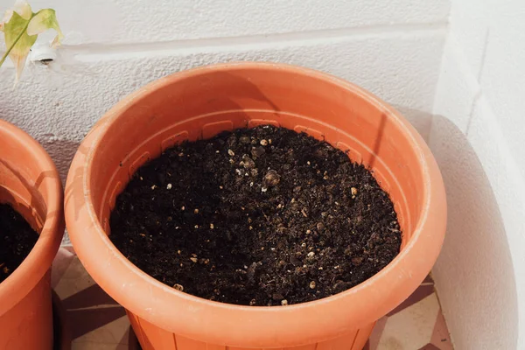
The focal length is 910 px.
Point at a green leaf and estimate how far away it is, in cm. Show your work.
Pixel: (45, 24)
Edge pixels: (32, 17), (63, 34)
Apparent span = √((63 - 32)² + (34 - 17)²) = 35 px
Physical span ≈ 3.3 cm
Depth = focal length · physical span / apparent span = 910 · 3.3 / 35 = 85.8 cm
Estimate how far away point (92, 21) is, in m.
1.07
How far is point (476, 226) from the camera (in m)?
1.11
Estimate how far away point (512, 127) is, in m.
1.00
